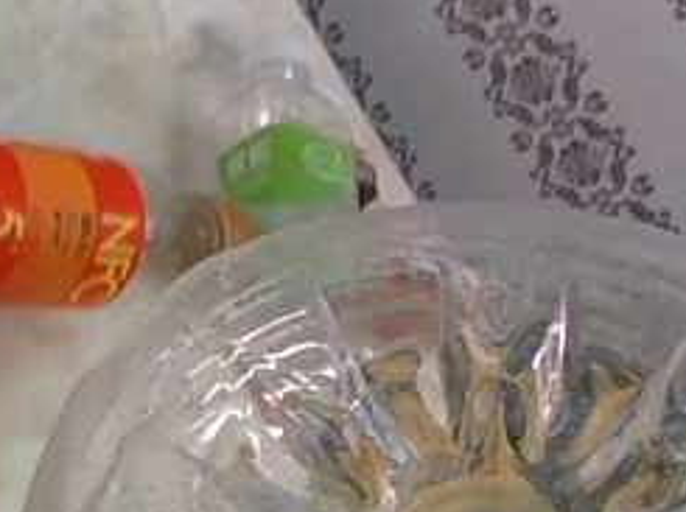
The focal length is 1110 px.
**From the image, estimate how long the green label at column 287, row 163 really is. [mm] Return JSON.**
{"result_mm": 60}

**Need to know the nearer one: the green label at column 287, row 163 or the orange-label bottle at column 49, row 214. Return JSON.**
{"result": "orange-label bottle"}

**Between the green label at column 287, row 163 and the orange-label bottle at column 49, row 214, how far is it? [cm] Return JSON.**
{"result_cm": 14}

